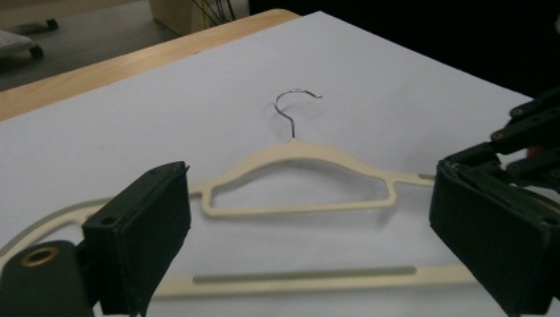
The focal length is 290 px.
At what distance from the camera does pixel (190, 272) appear? Answer: approx. 7.7 inches
Tell me the distance from the viewpoint to pixel (255, 297). Answer: approx. 7.4 inches
Pixel (177, 29) closer than 100 inches to the lens? Yes or no? Answer: yes
In terms of depth, which comes first from the camera: pixel (379, 180) or pixel (270, 255)? Answer: pixel (270, 255)
I'm wondering how far pixel (270, 255) is from pixel (379, 180). Answer: approx. 4.9 inches
How far does the camera sit from pixel (427, 138)? Answer: approx. 12.3 inches
need distance pixel (427, 138) to pixel (202, 283) Answer: approx. 10.5 inches
